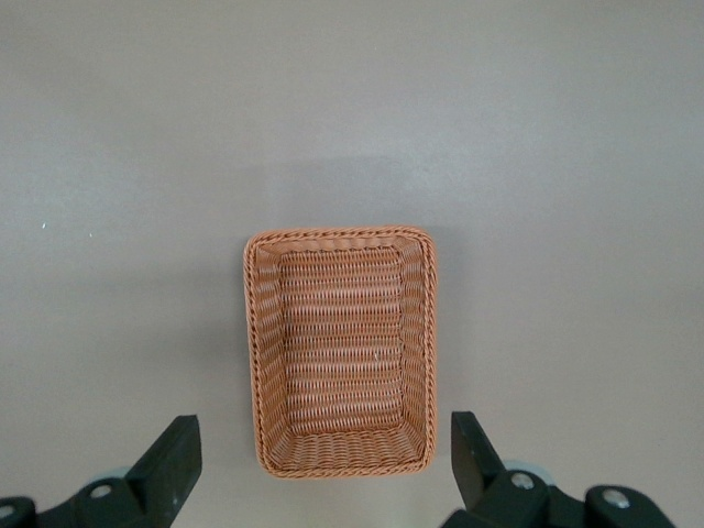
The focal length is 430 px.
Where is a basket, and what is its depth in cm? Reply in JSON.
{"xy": [341, 299], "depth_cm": 60.1}
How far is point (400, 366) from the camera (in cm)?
61.5
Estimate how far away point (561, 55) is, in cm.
56.1
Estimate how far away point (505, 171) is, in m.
0.583
